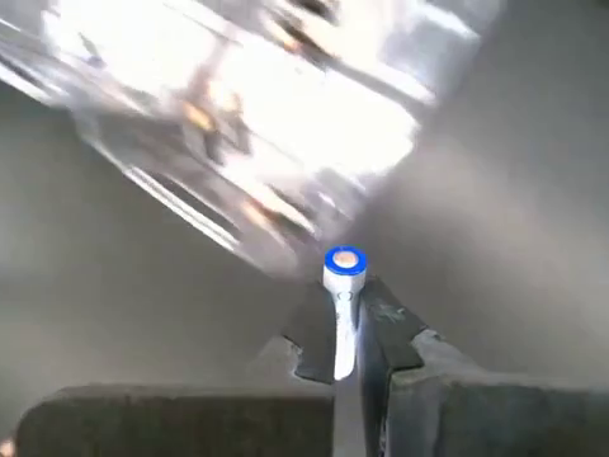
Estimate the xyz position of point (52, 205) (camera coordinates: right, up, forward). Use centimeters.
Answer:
(-23.4, 2.2, 36.9)

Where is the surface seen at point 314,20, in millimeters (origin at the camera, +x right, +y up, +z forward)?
(7, 155, 308)

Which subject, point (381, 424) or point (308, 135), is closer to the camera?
point (381, 424)

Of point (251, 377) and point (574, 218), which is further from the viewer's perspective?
point (574, 218)

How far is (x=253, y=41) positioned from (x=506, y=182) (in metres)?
0.21

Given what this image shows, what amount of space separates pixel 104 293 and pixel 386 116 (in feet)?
0.93

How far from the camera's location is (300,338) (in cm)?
7.6

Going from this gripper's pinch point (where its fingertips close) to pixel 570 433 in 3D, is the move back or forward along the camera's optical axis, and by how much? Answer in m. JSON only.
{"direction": "back", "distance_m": 0.074}

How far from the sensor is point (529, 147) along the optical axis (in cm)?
28.0

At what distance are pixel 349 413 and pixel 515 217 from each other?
0.18 m

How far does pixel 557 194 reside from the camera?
0.28 metres

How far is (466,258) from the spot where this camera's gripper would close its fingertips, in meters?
0.21

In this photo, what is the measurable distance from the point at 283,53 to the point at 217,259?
16.9 centimetres

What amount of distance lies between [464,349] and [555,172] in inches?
5.28

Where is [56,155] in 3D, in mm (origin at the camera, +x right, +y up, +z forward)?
(-229, 67, 367)

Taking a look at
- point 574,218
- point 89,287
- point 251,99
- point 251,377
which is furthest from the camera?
point 89,287

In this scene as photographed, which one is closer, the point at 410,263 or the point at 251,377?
the point at 251,377

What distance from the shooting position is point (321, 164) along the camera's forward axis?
1.020ft

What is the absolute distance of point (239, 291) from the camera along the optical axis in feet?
1.08

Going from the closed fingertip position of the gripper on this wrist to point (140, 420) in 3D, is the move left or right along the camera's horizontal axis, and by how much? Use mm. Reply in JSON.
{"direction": "left", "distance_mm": 20}

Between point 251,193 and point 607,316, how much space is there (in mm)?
257

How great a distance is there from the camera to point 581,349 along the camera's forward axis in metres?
0.28

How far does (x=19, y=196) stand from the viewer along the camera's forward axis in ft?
1.24

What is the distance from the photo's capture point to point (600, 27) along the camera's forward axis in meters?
0.27

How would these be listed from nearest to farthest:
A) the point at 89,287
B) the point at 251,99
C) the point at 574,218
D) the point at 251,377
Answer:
the point at 251,377
the point at 574,218
the point at 251,99
the point at 89,287

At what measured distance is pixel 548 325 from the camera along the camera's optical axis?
28.0 cm

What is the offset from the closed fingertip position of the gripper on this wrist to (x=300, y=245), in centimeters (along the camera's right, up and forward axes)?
(-1.0, 0.6, 20.8)
